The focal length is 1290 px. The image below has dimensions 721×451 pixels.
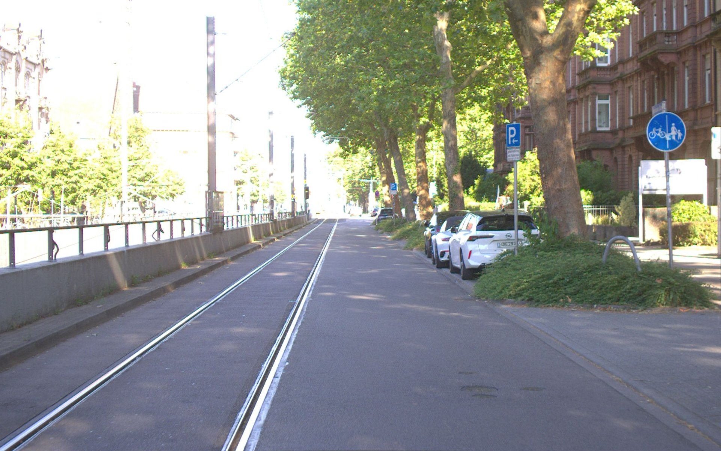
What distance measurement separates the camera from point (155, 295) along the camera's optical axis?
20538 mm

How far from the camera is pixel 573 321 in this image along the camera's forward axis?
16.9 metres

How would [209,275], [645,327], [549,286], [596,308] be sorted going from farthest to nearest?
[209,275], [549,286], [596,308], [645,327]

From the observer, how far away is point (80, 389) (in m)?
10.6

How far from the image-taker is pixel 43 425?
28.9 ft

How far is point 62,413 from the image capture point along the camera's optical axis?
368 inches

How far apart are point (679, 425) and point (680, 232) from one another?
1216 inches

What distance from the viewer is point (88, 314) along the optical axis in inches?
641

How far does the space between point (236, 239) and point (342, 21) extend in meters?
16.0

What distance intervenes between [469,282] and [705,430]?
1665 centimetres

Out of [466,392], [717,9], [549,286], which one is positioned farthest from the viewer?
[717,9]

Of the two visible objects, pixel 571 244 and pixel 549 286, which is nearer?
pixel 549 286

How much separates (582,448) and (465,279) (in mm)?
18354

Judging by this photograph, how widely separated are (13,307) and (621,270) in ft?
29.3

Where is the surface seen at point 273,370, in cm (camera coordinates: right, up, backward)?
(-78, -137, -1188)

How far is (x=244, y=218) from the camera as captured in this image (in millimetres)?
44928

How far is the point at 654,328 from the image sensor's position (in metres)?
15.5

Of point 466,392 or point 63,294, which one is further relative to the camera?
point 63,294

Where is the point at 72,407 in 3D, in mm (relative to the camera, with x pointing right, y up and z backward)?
(-2142, -1391, -9655)

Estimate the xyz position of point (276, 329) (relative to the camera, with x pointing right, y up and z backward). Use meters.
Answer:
(-0.99, -1.30, -15.59)

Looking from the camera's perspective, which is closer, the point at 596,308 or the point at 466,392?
the point at 466,392

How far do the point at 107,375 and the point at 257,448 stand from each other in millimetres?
3812

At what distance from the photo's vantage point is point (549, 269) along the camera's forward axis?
1968 cm
